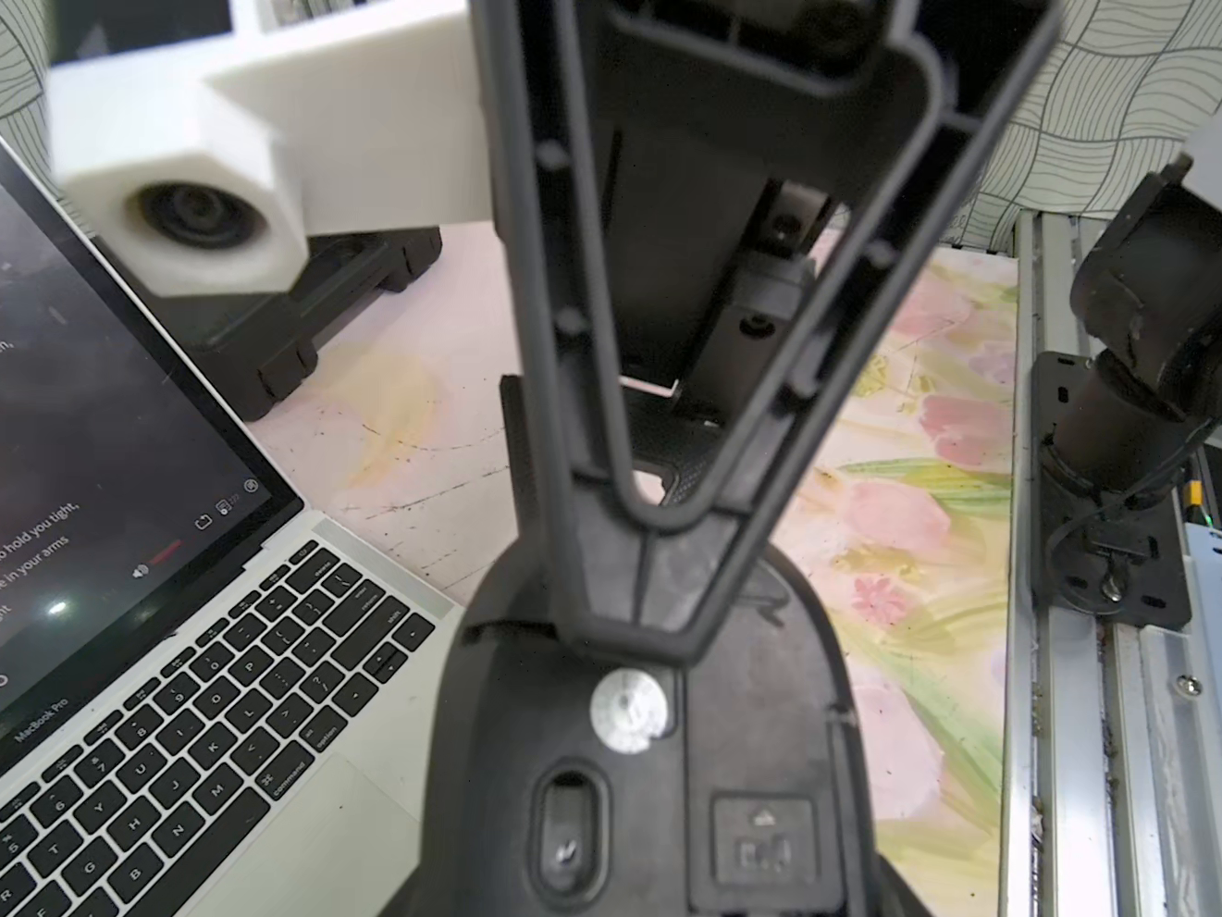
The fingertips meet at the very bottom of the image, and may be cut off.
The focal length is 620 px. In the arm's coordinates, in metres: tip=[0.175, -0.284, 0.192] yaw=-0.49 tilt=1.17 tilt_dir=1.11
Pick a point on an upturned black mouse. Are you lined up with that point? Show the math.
Upturned black mouse: pixel (635, 817)
Spot straight below the gripper: (647, 892)
Error right in the picture ≈ 0.001 m
Error up in the picture ≈ 0.000 m
Picture right, in the arm's axes = (cos(yaw), sin(yaw)) = (cos(-0.49), sin(-0.49)) = (0.882, -0.471)
Picture up, in the arm's axes = (-sin(yaw), cos(yaw)) = (0.471, 0.882)
Move = error right × picture right + error up × picture up = 0.001 × (0.882, -0.471) + 0.000 × (0.471, 0.882) = (0.001, 0.000) m
New position = tip + move = (0.175, -0.284) + (0.001, 0.000) = (0.176, -0.284) m
Length of the move = √(0.001² + 0.000²) = 0.001 m
Lined up (within 0.02 m)? 0.001 < 0.02, so yes
